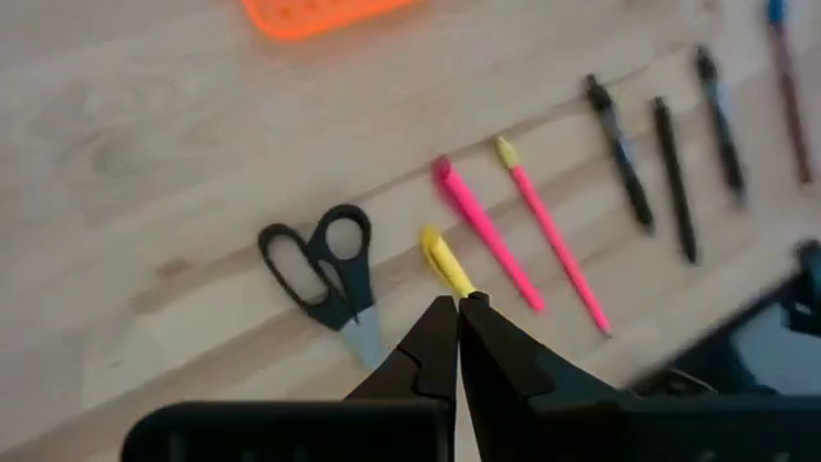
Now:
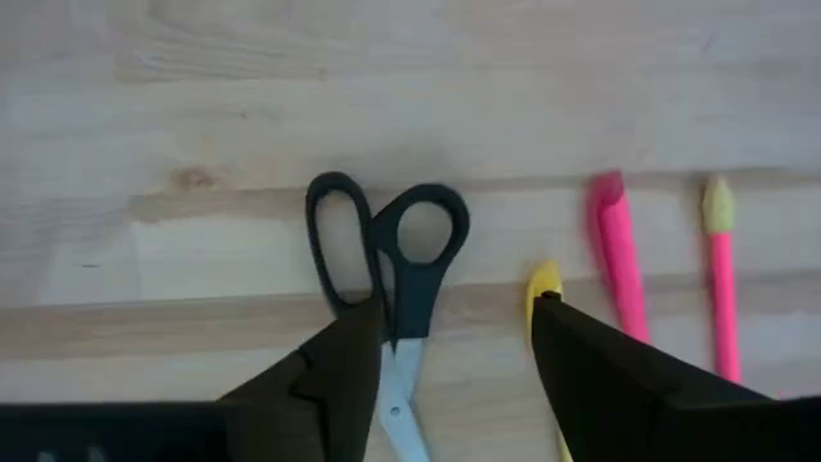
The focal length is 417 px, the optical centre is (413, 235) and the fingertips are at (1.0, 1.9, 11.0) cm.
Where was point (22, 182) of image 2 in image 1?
[39, 326]
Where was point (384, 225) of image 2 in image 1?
[316, 244]
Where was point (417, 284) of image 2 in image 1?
[354, 272]
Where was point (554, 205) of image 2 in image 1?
[416, 188]
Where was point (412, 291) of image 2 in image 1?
[353, 279]
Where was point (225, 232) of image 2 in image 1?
[210, 296]
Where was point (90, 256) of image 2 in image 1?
[113, 356]
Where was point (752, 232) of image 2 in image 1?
[533, 159]
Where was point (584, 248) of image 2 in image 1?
[445, 206]
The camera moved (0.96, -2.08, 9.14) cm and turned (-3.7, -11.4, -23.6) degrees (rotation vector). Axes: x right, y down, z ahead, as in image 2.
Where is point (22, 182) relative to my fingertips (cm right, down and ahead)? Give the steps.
Match in image 1: (39, 326)
Lens distortion: small
Corrected for the turn = (39, 326) rotated by (3.7, 11.4, 23.6) degrees = (167, 169)
Parallax in x = 167 - 22 = 145 px
Pixels from centre = 167 - 413 = -246 px
Depth = (focal length · move right - pixels from centre · move ahead) / parallax = (417 · 0.96 - (-246) · 9.14) / 145 = (400.32 - (-2248.44)) / 145 = 2648.76 / 145 = 18.3 cm
Right of the camera ≈ -17.4 cm
Down from the camera ≈ -2.3 cm
From the fingertips = (right, down, depth) - fingertips = (-17.4, -2.3, 18.3) - (1.0, 1.9, 11.0) = (-18.4, -4.2, 7.3) cm
Would the fingertips close on that exact spot? no
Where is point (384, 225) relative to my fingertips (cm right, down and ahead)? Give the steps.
Match in image 1: (316, 244)
Lens distortion: small
Corrected for the turn = (316, 244) rotated by (3.7, 11.4, 23.6) degrees = (408, 196)
Parallax in y = 196 - 225 = -29 px
Pixels from centre = 196 - 235 = -39 px
Depth = (focal length · move down - pixels from centre · move ahead) / parallax = (417 · (-2.08) - (-39) · 9.14) / (-29) = (-867.36 - (-356.46)) / (-29) = -510.9 / (-29) = 17.6 cm
Right of the camera = (x - centre x) · depth / focal length = (384 - 413) · 17.6 / 417 = -1.2 cm
Down from the camera = (y - centre y) · depth / focal length = (225 - 235) · 17.6 / 417 = -0.4 cm
From the fingertips = (right, down, depth) - fingertips = (-1.2, -0.4, 17.6) - (1.0, 1.9, 11.0) = (-2.2, -2.3, 6.6) cm
Would the fingertips close on that exact spot? no
